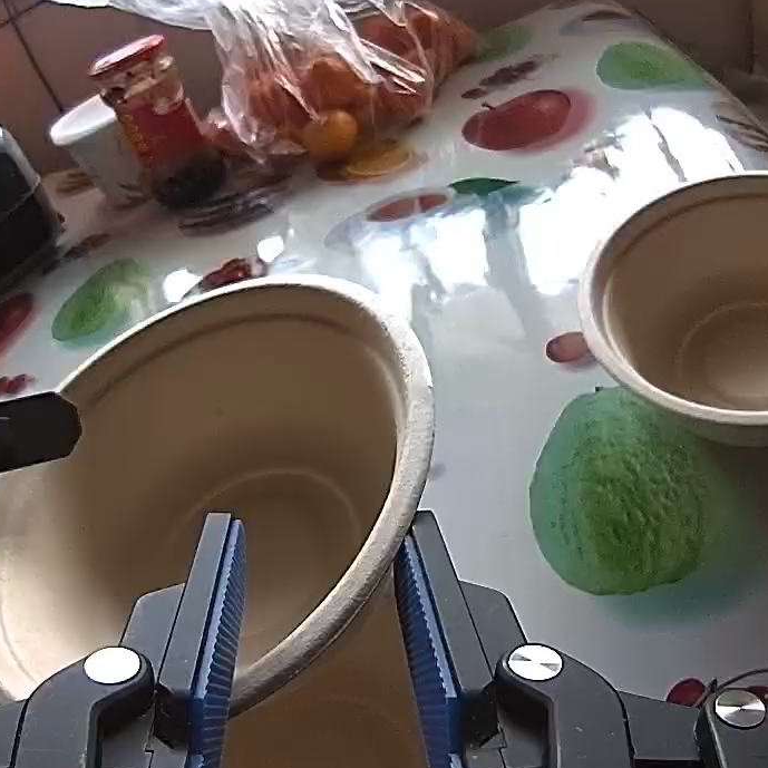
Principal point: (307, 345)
Question: What are the coordinates, in cm, of the red-lidded jar in a camera-centered frame with axes x right, y down, z forward?
Answer: (-12.8, -20.8, 48.4)

